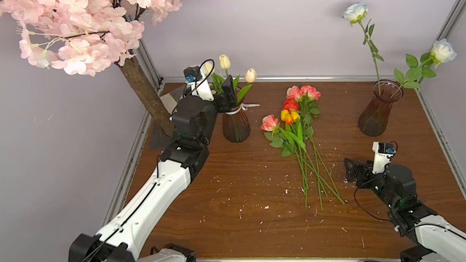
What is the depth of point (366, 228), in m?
0.834
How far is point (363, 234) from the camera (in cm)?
82.2
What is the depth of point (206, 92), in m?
0.659
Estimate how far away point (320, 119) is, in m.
1.078
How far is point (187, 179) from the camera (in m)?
0.555
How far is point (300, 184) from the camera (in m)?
0.919
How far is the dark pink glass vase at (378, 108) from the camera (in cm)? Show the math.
Opposite edges: (365, 135), (392, 80)
Actual size ≈ 22.6 cm
Size in the image = √((392 - 365)² + (135 - 80)²) = 61 px
Focal length ≈ 280 px
Distance from the camera = focal length · actual size / size in the image = 280 · 22.6 / 61 = 103.7 cm
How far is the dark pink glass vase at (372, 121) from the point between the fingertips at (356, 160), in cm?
20.3
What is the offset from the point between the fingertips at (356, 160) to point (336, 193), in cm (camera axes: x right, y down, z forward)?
-6.2, 11.1, 1.2
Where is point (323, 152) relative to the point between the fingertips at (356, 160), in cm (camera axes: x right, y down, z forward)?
-8.0, -0.2, 12.5
